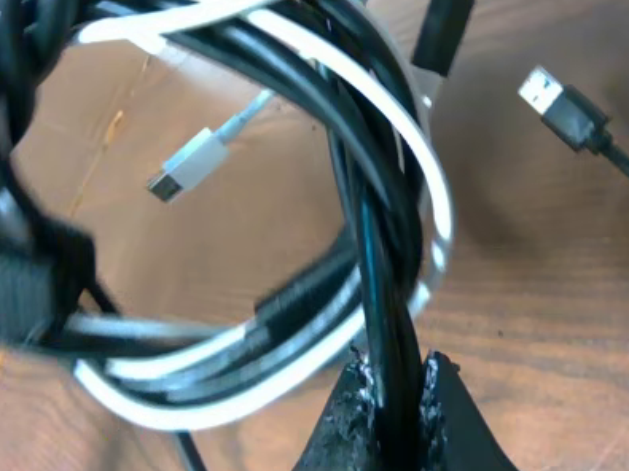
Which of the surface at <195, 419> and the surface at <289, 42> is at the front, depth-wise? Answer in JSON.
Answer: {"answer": "surface at <289, 42>"}
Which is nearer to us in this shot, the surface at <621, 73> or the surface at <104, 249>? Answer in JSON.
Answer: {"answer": "surface at <621, 73>"}
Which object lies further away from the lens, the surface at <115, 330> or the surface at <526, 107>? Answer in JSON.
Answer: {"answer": "surface at <526, 107>"}
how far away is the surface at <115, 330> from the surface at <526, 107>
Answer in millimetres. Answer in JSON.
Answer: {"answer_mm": 195}
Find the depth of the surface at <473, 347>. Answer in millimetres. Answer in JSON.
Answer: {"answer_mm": 203}
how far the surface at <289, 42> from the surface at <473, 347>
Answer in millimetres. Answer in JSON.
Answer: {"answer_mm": 151}
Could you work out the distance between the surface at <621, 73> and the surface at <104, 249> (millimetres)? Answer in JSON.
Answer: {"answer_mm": 629}
